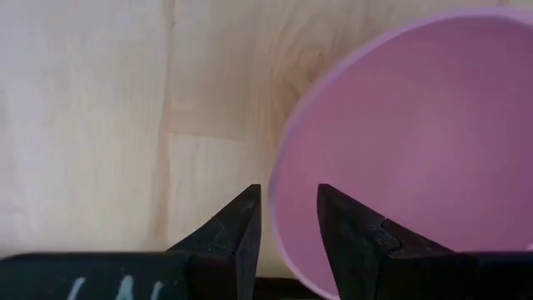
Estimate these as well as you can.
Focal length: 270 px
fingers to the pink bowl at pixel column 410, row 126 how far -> 94mm
